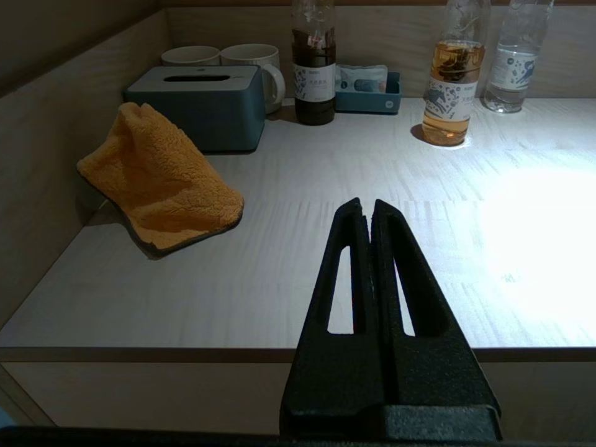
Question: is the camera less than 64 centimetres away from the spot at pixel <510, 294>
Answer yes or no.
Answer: Yes

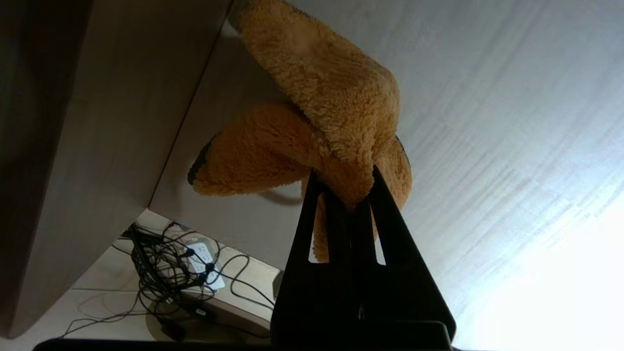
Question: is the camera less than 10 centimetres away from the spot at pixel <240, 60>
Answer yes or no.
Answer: No

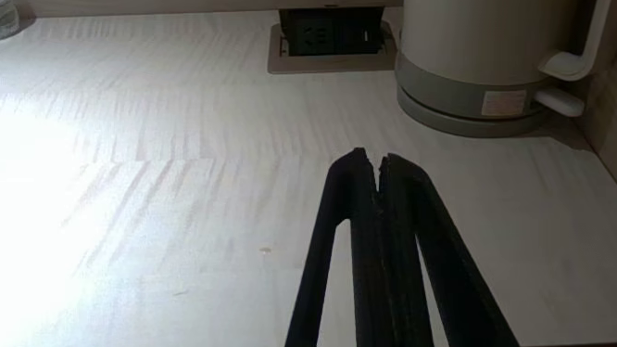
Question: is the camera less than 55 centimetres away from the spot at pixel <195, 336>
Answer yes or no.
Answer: Yes

